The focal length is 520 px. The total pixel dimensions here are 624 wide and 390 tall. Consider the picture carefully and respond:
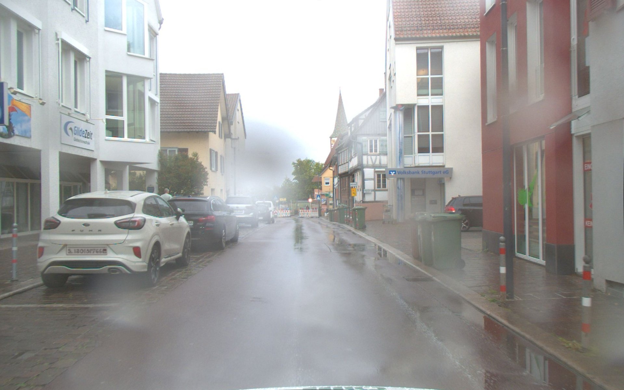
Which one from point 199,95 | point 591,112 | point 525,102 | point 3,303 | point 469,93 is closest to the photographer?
point 3,303

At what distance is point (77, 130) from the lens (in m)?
19.1

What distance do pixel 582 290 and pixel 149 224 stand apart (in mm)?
6775

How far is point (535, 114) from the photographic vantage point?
10.4m

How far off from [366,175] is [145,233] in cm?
3496

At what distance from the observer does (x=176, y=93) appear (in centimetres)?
4140

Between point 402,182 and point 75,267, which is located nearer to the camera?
point 75,267

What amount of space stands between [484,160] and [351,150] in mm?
34471

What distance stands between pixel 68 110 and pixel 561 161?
16.1 m

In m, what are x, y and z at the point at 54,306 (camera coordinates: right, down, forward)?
(-3.87, 1.62, 7.74)

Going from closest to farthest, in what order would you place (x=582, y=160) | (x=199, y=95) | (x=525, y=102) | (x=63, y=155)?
(x=582, y=160)
(x=525, y=102)
(x=63, y=155)
(x=199, y=95)

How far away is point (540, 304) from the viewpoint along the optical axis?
701cm

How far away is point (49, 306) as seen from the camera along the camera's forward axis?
8.36 meters

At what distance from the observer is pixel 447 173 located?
88.3 feet

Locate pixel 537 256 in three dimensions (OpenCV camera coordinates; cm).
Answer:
(458, 129, 1094)

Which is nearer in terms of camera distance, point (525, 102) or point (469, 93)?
point (525, 102)

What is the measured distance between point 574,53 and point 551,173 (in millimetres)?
2085

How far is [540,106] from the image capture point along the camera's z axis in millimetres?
10183

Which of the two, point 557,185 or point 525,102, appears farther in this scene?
point 525,102

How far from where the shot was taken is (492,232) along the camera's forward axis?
13235mm

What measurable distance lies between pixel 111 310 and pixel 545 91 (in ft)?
28.3

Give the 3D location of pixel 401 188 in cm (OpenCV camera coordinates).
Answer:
(440, -19, 2742)

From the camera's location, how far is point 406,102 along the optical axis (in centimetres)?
2742
